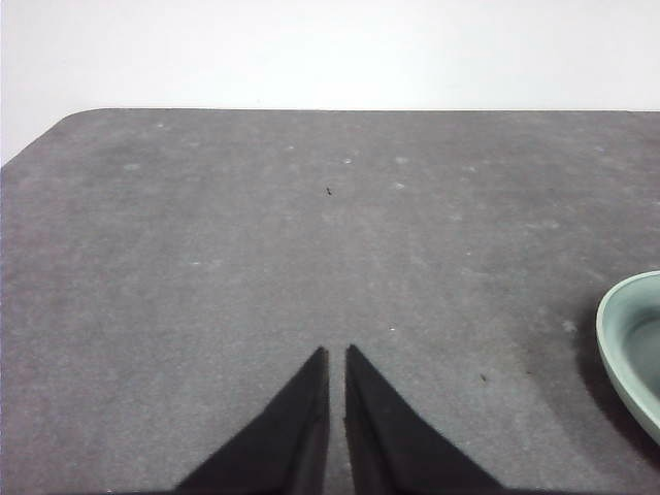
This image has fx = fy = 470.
Estimate the distance between the camera and the green plate at <629, 345>. Give it in metres.

0.301 metres

Distance, the green plate at <629, 345> to the spot at pixel <364, 297>? Give it in metres.

0.173 metres

If you measured straight from the spot at pixel <85, 393> to the spot at pixel <28, 152> with a ruler, what would you get? Give it in metres.

0.397 metres

Depth to the spot at pixel <28, 152>, please. Give it in metres.

0.534 metres

Which is the more distant of the spot at pixel <85, 393> and the spot at pixel <163, 477>?

the spot at pixel <85, 393>

